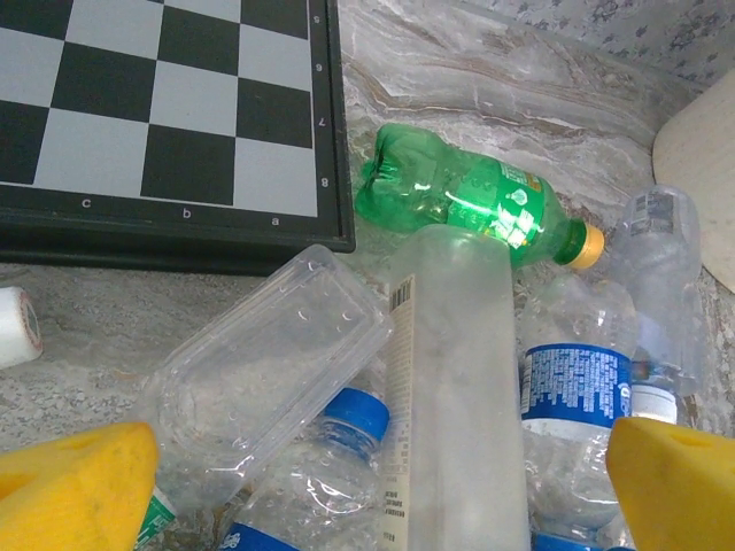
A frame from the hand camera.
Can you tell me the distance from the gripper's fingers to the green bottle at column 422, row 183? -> The fingertips are 17.5 centimeters from the green bottle at column 422, row 183.
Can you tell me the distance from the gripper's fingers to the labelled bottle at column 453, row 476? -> The fingertips are 11.3 centimeters from the labelled bottle at column 453, row 476.
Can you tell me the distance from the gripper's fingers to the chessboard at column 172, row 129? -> The fingertips are 18.8 centimeters from the chessboard at column 172, row 129.
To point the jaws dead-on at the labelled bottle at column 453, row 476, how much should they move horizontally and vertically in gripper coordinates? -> To center the labelled bottle at column 453, row 476 on the tool axis, the gripper moves 3.2 centimeters right and 8.6 centimeters down.
